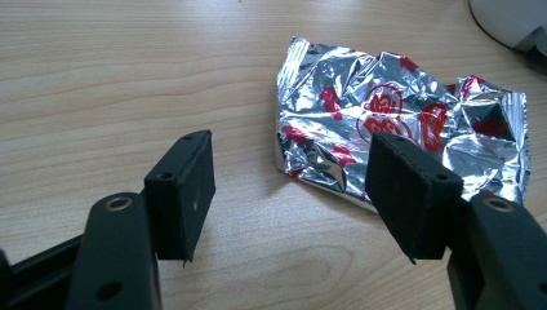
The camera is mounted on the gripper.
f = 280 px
Operator: Checking: how far is pixel (492, 218) from my camera right now? Use centimeters.
Robot: Looking through the camera, pixel (492, 218) is about 6.4 centimetres away.
Operator: At which pixel can you see the crumpled foil wrapper, and how far away, in centimeters? Not visible? Then just say 'null'.
Robot: (386, 105), 17.0 centimetres
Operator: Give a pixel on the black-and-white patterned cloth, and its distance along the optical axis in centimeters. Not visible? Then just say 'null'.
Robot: null
